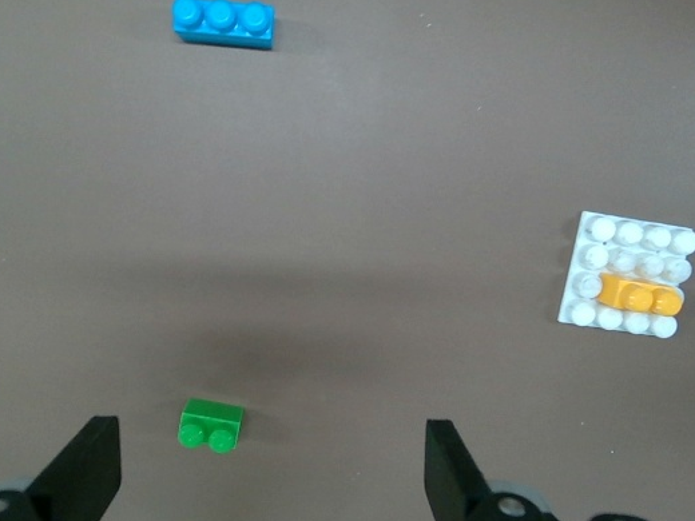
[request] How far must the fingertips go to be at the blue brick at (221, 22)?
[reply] about 40.9 cm
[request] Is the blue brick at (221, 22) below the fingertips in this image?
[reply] no
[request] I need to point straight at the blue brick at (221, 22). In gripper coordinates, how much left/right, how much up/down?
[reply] left: 7.0 cm, up: 22.9 cm
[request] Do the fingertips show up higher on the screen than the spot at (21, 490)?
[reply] yes
